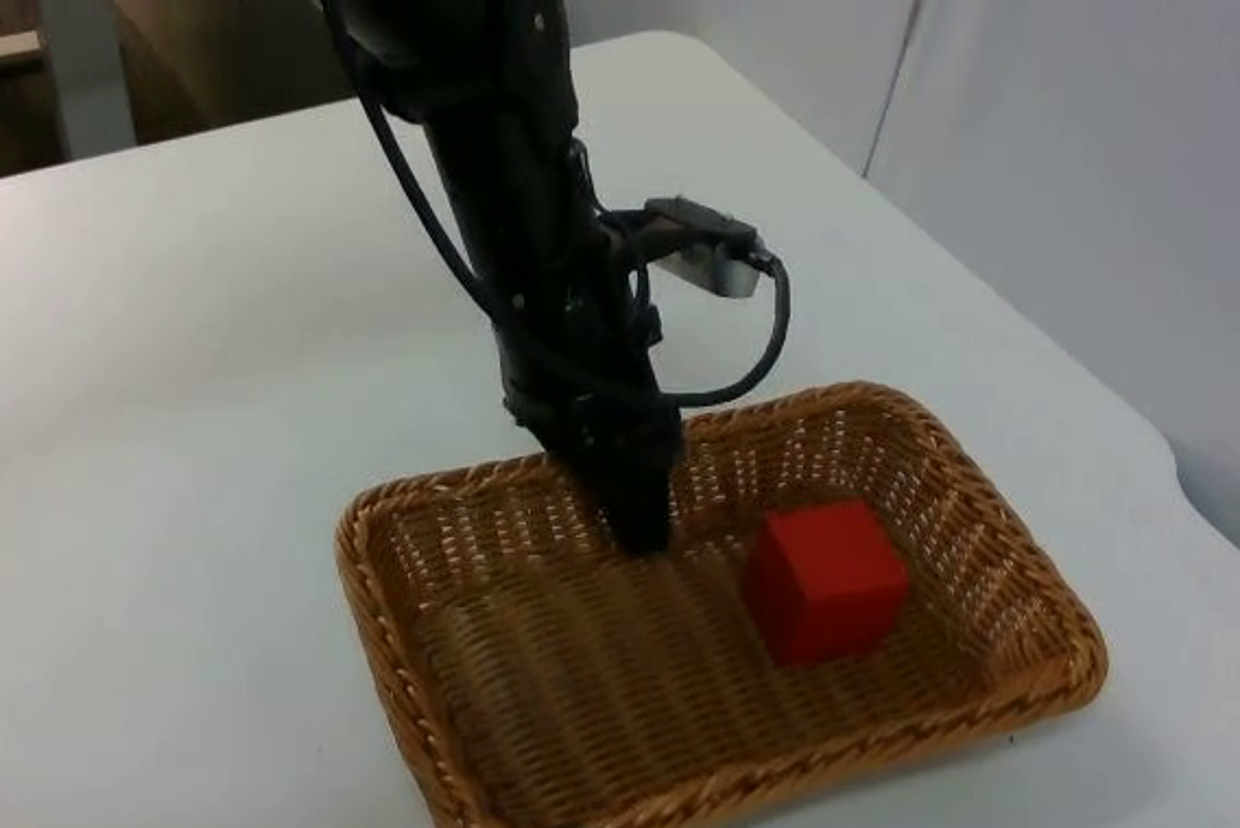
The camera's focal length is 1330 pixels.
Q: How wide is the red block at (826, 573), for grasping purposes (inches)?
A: 2.9 in
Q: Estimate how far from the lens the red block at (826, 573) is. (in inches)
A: 22.4 in
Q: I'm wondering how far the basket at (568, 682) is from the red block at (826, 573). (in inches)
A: 4.8 in
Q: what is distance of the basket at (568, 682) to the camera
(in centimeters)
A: 58.8 cm
